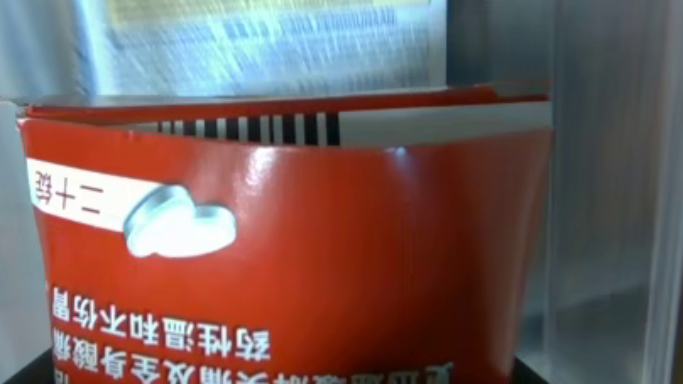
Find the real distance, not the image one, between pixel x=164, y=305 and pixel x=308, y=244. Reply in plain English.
The Euclidean distance from pixel x=164, y=305 to pixel x=308, y=244 measures 1.7 cm.
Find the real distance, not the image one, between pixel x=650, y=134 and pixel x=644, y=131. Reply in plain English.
The Euclidean distance from pixel x=650, y=134 to pixel x=644, y=131 measures 0.3 cm.
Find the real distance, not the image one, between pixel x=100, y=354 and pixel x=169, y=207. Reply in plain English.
The Euclidean distance from pixel x=100, y=354 to pixel x=169, y=207 measures 2.0 cm.
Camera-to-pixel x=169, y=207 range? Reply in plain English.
From the viewpoint of this photo, pixel x=169, y=207 is 5.5 cm away.
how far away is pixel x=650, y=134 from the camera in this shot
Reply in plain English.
By my estimate, pixel x=650, y=134 is 23.1 cm from the camera.
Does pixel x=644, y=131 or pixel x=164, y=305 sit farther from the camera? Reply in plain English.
For pixel x=644, y=131 versus pixel x=164, y=305, the deeper object is pixel x=644, y=131.
